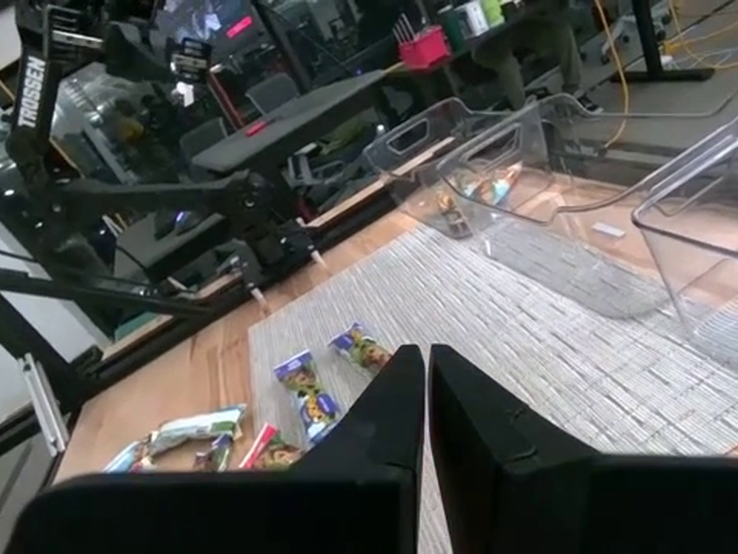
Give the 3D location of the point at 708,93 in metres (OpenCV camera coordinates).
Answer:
(1.722, -0.933, 2.476)

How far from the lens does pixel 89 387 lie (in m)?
0.755

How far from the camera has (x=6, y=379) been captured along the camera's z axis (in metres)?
2.867

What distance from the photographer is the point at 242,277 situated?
0.801 metres

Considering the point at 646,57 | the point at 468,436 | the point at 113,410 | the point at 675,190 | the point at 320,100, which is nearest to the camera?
the point at 468,436

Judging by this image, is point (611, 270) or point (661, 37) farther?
point (661, 37)

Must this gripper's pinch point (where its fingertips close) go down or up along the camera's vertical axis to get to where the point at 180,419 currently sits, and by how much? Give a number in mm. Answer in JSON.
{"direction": "down", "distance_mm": 132}

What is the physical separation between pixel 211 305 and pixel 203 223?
382 millimetres

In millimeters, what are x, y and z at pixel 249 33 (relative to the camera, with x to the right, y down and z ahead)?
(-282, -576, 1171)

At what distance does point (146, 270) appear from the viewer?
1.060m

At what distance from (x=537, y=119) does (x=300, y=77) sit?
121.8 cm

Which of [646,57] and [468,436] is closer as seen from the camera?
[468,436]

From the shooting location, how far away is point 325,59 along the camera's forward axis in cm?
353.2

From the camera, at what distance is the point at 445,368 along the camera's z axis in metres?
0.090

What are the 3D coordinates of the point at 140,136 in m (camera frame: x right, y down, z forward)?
(-1.548, -0.953, 3.367)

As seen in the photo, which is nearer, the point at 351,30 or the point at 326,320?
the point at 326,320

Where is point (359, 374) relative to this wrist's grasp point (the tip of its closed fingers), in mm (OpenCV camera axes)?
(-22, 75, 369)

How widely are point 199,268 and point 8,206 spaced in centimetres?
302.8

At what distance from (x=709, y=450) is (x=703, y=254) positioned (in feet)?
0.356

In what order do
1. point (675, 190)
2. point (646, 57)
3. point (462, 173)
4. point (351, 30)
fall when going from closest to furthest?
point (675, 190)
point (462, 173)
point (646, 57)
point (351, 30)

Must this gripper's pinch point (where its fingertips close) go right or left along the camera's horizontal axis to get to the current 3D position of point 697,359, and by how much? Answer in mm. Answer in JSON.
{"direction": "right", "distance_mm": 202}

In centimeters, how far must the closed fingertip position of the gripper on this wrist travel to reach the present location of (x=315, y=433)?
32.9

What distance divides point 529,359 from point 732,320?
5.68 inches

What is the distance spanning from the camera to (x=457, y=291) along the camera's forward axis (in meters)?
0.518

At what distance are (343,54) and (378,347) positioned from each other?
348.7 centimetres

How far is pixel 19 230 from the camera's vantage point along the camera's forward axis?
10.993 ft

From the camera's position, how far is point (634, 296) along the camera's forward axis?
38.9 centimetres
